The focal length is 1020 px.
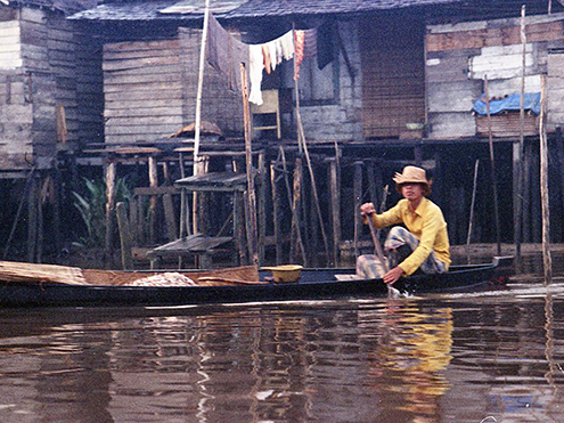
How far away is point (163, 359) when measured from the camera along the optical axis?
22.1 feet

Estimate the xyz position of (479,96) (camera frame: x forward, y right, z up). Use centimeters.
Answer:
(1848, 359, 210)

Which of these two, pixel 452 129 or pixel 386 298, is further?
pixel 452 129

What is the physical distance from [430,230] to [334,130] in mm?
10180

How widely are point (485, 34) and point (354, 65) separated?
271 centimetres

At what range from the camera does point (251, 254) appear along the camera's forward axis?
14.0 m

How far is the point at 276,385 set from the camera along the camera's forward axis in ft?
18.9

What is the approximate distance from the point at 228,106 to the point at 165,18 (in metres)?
2.08

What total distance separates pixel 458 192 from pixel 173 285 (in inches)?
430

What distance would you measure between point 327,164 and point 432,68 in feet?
9.02

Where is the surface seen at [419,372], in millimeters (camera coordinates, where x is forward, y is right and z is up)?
(6066, 823, -959)

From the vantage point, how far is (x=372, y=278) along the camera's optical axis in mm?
10104

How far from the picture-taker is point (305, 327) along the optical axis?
8.17 meters

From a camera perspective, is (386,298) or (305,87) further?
(305,87)

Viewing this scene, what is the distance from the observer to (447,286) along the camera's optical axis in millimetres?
10497

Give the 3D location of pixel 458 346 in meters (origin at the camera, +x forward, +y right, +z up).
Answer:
(7.02, 1.22, -0.93)

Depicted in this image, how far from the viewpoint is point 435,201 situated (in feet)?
64.5

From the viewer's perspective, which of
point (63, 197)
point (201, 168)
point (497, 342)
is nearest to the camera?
point (497, 342)

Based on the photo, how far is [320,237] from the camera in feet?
68.1

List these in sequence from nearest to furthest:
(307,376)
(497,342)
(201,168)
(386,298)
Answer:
1. (307,376)
2. (497,342)
3. (386,298)
4. (201,168)

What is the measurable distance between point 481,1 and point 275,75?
4251 mm

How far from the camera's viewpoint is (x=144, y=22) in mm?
19890

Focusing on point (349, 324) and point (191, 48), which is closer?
point (349, 324)
